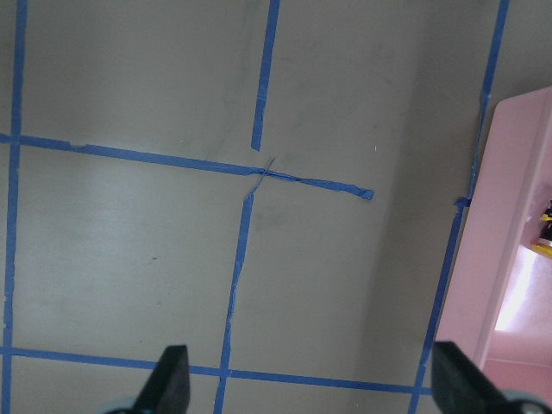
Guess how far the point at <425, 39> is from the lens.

Roughly 41.4 centimetres from the viewpoint.

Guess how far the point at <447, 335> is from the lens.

Roughly 44.9 centimetres from the viewpoint.

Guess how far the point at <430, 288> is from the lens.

Roughly 46.5 centimetres from the viewpoint.

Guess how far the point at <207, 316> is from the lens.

Roughly 45.4 centimetres from the viewpoint.

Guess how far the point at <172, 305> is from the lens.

Roughly 44.9 centimetres from the viewpoint.

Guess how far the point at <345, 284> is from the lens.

Roughly 45.7 centimetres from the viewpoint.

